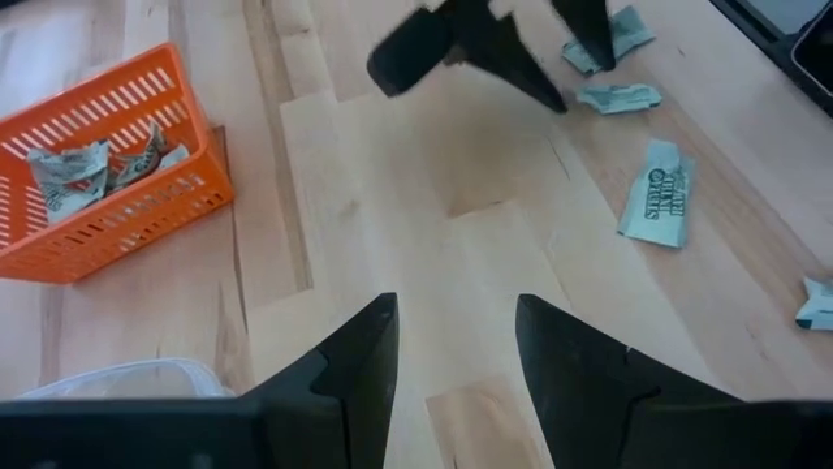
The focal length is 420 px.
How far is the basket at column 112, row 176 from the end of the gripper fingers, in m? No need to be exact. Around 0.30 metres
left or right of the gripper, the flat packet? Right
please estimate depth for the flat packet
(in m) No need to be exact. Around 0.24 metres
